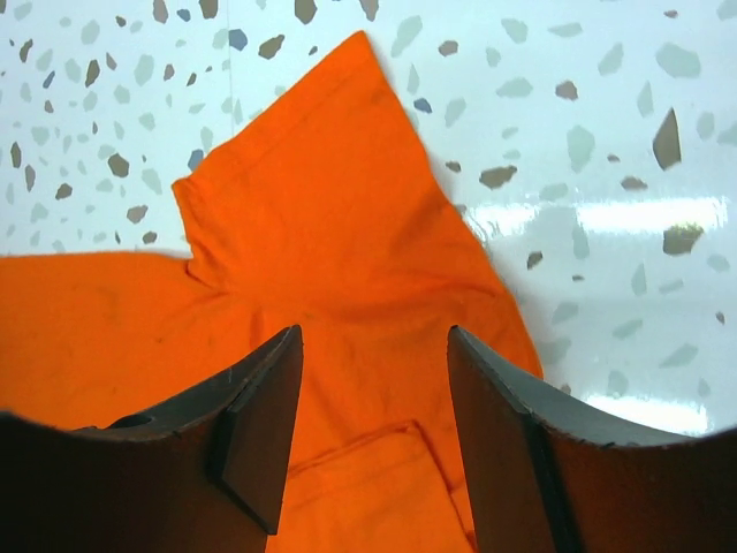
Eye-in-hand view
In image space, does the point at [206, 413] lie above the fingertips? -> No.
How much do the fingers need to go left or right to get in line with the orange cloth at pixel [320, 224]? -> 33 mm to the left.
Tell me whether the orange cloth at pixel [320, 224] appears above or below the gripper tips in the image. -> Above.
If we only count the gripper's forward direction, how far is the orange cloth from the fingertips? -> About 121 mm.
